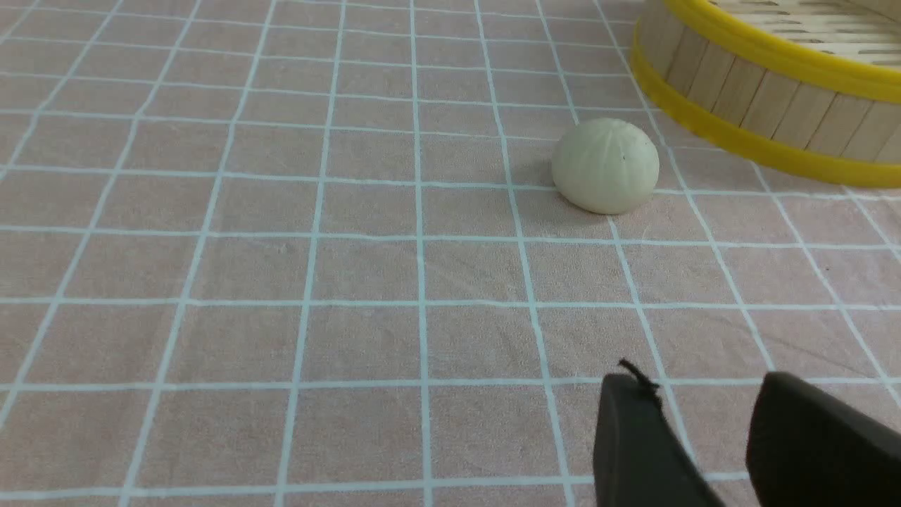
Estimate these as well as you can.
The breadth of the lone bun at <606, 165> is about 5.1 centimetres.
